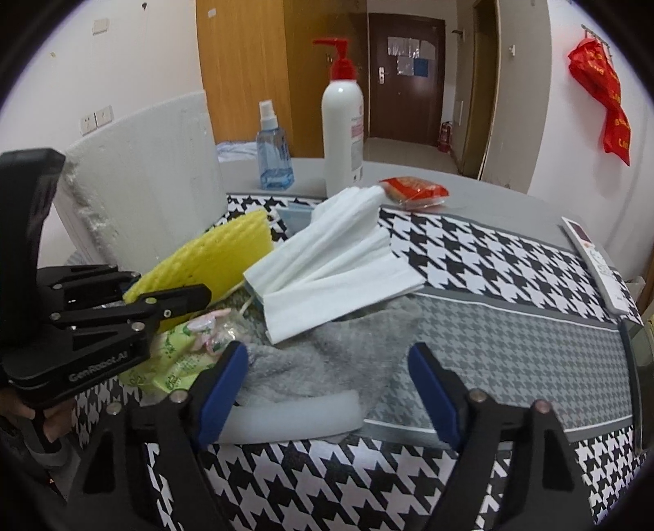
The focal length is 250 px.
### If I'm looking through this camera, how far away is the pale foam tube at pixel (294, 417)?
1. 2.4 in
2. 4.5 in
2

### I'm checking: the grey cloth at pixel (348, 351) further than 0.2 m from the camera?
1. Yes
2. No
2

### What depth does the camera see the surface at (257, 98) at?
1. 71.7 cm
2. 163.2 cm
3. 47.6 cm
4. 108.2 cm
4

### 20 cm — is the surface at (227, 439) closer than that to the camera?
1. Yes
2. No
1

